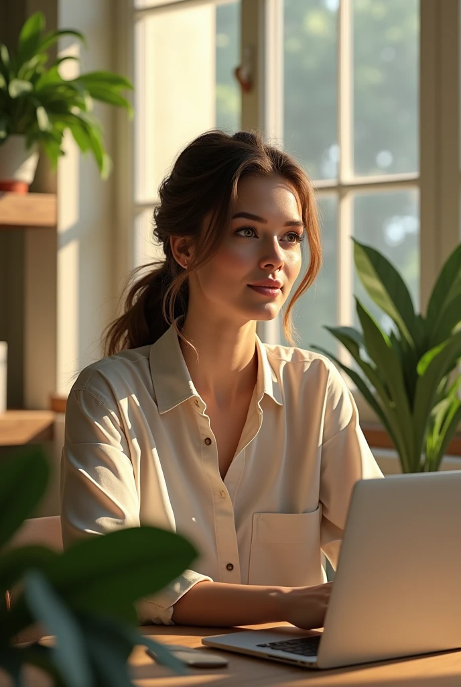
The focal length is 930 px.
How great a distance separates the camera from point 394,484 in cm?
109

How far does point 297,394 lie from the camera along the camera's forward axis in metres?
1.87

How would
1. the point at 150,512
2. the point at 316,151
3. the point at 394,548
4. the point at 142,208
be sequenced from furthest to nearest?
the point at 142,208
the point at 316,151
the point at 150,512
the point at 394,548

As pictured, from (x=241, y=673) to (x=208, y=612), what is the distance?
0.32 metres

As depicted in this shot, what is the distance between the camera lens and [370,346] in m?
2.28

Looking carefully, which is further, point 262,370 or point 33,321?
point 33,321

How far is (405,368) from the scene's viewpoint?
2.32 m

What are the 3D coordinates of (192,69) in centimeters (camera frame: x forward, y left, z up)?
(371, 15, 109)

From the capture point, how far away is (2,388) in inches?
139

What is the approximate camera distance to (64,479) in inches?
61.4

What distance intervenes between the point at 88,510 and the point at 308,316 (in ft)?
6.07

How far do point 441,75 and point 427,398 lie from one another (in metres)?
1.08

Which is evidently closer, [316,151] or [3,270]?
[316,151]

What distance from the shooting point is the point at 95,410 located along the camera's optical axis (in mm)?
1631

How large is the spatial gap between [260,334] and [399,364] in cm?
108

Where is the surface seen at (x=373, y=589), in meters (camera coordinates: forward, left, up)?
(1.08, -0.17, -0.29)

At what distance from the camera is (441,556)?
1.11 metres

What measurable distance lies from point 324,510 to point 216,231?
580 mm

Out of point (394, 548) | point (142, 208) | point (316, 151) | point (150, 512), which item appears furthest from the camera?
point (142, 208)

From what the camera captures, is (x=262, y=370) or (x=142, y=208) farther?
(x=142, y=208)

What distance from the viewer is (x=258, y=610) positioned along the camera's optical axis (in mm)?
1401

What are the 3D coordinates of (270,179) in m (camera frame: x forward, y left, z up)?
(1.83, -0.08, 0.32)

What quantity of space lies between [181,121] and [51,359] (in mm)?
1094
